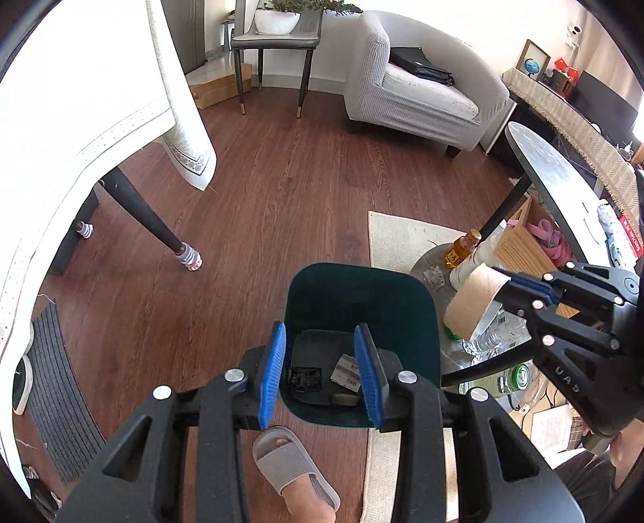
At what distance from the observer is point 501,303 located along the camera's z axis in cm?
12.6

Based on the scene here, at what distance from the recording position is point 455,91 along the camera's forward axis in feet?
2.646

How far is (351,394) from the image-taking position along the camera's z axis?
1.633 feet

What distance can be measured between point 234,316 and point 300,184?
0.497m

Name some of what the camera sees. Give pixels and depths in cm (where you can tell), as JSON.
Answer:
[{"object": "grey slipper", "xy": [294, 462], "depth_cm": 37.4}, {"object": "amber bottle", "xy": [462, 247], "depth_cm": 50.6}, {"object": "cloth-covered table leg", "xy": [149, 217], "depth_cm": 39.8}, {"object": "beige rug", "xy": [402, 237], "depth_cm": 76.6}, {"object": "brown cardboard ring", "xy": [472, 305]}, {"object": "dark green trash bin", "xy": [362, 289], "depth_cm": 40.9}]

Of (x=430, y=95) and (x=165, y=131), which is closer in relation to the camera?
(x=165, y=131)

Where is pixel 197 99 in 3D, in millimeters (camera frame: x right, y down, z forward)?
(-697, -954, 1050)

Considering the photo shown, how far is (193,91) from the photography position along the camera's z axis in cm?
106.3

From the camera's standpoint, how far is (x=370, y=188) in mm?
869

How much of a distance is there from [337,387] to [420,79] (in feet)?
3.852

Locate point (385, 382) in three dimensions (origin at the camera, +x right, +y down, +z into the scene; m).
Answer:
(0.023, 0.040, 0.076)

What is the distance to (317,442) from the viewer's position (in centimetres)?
45.2

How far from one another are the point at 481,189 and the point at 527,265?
38.77 inches

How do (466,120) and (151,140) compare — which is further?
(466,120)

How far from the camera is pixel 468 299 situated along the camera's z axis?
0.386ft

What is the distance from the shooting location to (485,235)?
0.496 metres

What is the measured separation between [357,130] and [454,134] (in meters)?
0.479

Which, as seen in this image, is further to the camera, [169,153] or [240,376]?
[169,153]
